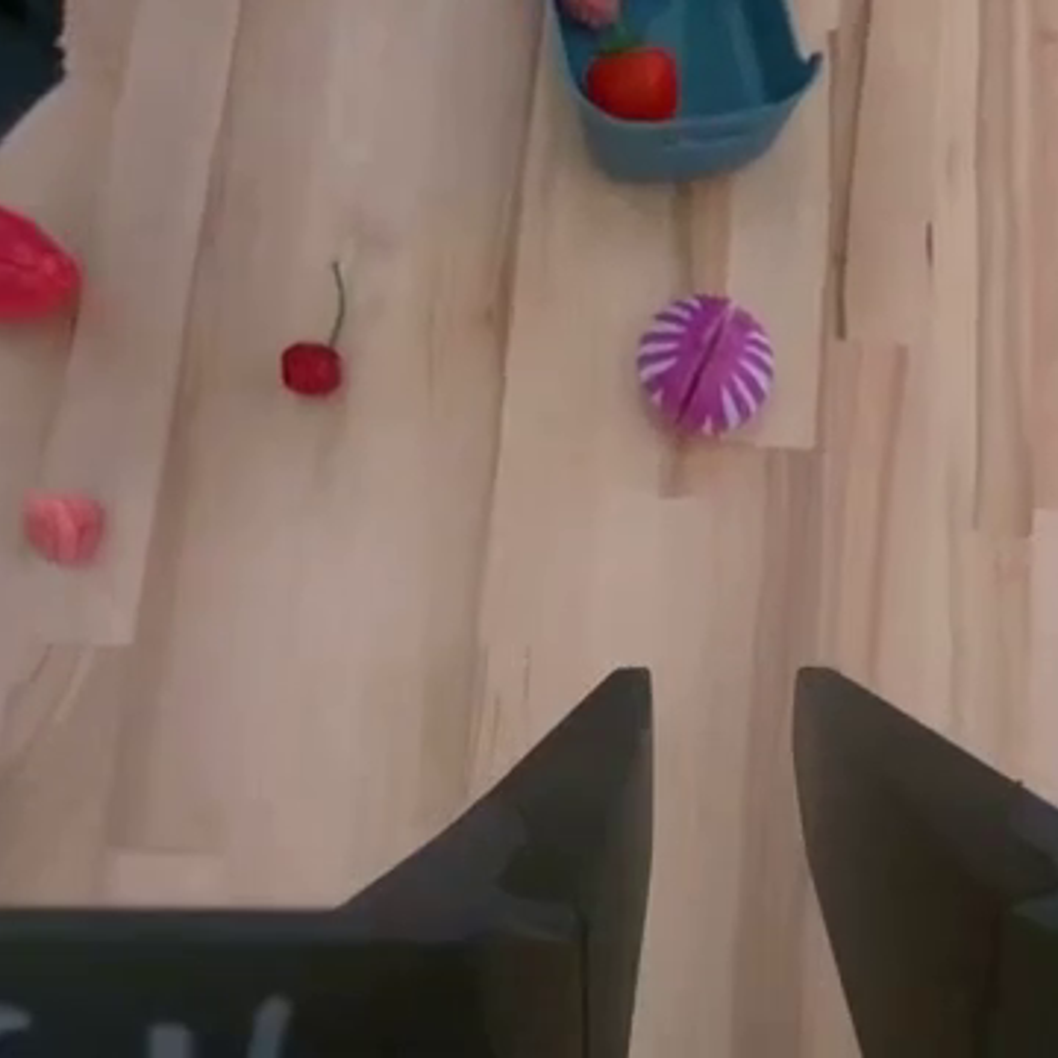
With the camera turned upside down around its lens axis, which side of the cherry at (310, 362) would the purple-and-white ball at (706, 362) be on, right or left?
Left.
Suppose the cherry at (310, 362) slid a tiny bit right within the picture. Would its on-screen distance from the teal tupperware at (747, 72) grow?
No.
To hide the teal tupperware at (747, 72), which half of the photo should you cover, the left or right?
Right.
